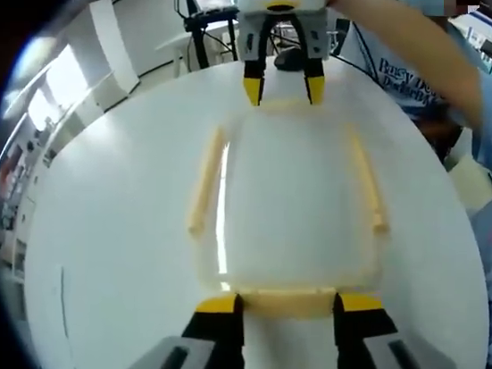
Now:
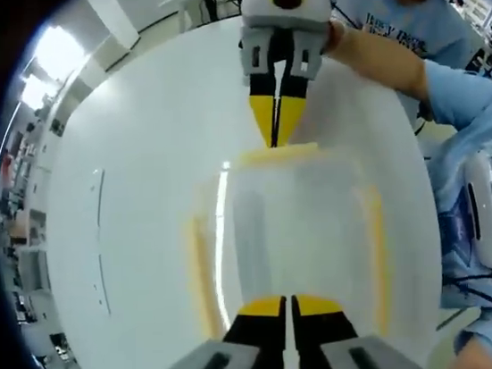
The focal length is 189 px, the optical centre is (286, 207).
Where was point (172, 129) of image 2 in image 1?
[127, 252]
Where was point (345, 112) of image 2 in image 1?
[406, 236]
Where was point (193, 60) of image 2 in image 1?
[164, 123]
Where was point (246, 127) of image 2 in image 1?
[242, 282]
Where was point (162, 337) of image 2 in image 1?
out of view
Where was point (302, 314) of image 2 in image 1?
on the gripper
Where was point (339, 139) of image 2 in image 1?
[402, 294]
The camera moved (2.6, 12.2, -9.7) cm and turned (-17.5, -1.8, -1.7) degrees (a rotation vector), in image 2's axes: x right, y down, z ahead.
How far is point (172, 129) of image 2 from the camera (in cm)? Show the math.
In image 1: (127, 252)
Lens distortion: too large to triangulate
Depth by eye ≈ 24.5 cm
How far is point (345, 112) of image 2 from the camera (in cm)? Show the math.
In image 1: (406, 236)
Lens distortion: too large to triangulate
Depth by eye ≈ 23.4 cm
